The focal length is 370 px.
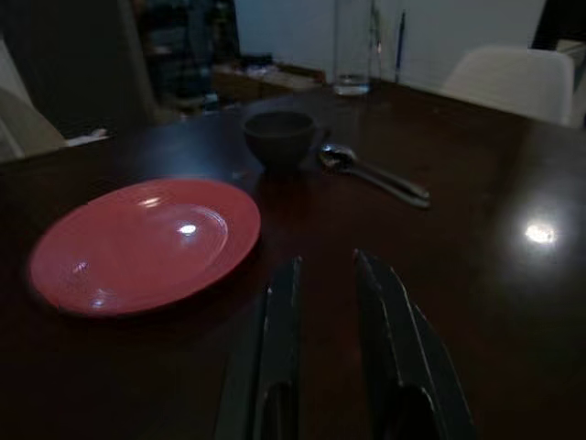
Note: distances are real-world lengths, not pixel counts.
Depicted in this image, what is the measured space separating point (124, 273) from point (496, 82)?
3.137 feet

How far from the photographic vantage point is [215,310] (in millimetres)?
291

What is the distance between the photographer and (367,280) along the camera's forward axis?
0.297 feet

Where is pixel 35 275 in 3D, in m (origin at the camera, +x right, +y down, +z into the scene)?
(-0.222, 0.047, 0.313)

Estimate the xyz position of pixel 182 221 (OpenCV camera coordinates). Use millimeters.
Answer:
(-122, 1, 399)

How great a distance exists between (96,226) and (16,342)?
0.14 metres

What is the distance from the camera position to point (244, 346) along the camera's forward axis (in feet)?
0.24

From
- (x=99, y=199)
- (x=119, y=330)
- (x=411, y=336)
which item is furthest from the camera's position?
(x=99, y=199)

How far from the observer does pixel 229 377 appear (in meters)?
0.07

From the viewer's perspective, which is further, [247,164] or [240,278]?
[247,164]

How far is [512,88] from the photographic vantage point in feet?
2.92

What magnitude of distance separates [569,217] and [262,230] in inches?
12.69

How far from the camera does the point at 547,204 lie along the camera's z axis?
0.41m

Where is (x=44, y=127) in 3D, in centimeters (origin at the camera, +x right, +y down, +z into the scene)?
(-64.0, -23.5, 93.7)

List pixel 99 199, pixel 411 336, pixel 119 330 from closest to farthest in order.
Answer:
1. pixel 411 336
2. pixel 119 330
3. pixel 99 199

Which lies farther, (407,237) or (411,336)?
(407,237)

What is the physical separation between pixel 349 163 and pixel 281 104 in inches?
12.65

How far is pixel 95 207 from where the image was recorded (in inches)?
16.13

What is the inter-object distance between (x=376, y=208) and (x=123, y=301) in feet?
0.89

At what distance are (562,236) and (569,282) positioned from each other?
72mm

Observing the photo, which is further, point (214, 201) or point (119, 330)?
point (214, 201)

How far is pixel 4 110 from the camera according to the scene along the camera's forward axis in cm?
95.3

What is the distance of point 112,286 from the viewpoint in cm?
31.3
